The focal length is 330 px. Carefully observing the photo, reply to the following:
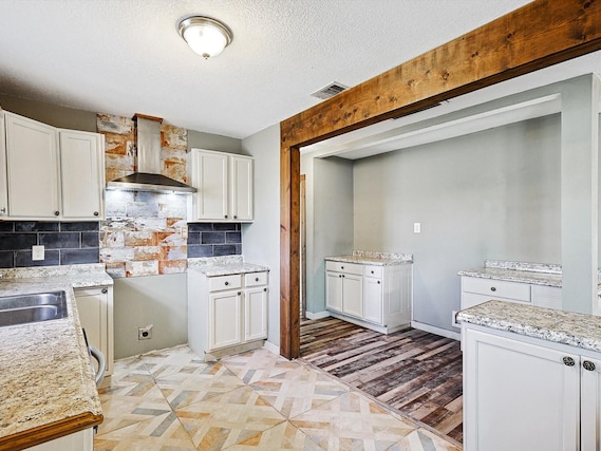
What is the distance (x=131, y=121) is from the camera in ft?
10.7

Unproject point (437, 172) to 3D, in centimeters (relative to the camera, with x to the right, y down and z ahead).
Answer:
(168, -64, 403)

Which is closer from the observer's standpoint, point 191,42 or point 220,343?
point 191,42

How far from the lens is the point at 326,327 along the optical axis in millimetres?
4311

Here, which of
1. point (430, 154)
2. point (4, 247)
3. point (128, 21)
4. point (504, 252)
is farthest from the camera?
point (430, 154)

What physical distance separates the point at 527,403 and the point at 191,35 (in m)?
2.38

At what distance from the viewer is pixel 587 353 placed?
49.6 inches

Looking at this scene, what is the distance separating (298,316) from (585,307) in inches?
88.8

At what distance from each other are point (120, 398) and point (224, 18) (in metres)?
2.69

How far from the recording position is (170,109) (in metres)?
3.01

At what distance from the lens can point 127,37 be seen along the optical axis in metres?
1.85

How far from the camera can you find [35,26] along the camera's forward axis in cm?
175

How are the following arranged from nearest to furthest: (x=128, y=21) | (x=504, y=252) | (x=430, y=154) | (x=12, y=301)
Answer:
1. (x=128, y=21)
2. (x=12, y=301)
3. (x=504, y=252)
4. (x=430, y=154)

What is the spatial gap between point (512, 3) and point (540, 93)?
1.17 meters

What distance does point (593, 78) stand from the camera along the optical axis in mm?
2209

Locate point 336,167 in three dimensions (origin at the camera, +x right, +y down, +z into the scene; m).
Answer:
(0.53, -0.86, 4.91)

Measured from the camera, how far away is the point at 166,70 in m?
2.25

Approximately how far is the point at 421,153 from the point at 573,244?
2.27 metres

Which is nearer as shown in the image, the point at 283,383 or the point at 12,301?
the point at 12,301

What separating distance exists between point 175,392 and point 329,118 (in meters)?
2.52

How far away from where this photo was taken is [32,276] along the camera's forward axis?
279cm

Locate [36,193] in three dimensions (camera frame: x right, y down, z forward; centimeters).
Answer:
(-204, -24, 256)

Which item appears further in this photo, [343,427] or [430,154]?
[430,154]
